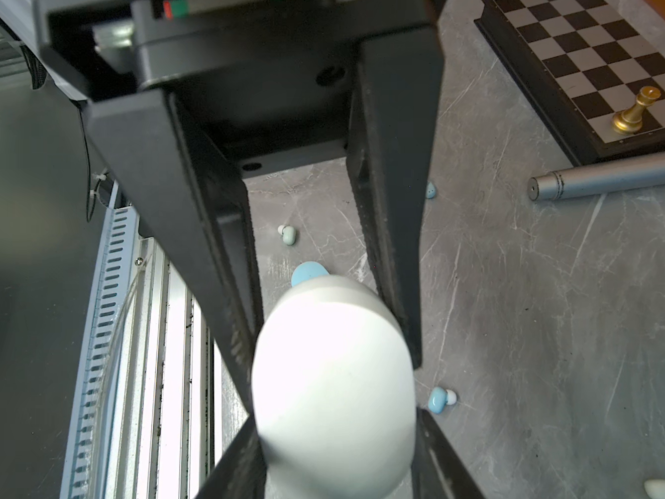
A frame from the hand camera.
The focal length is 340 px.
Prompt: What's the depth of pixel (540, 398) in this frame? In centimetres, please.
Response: About 30.9 centimetres.

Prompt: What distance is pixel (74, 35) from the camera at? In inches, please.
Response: 3.1 inches from the camera.

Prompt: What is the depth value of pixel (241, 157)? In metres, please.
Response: Estimated at 0.119 metres.

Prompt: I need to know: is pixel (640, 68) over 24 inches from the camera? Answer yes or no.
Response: no

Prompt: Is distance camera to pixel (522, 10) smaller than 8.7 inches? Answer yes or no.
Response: no

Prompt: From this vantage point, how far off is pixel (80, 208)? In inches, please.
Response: It's about 18.1 inches away.

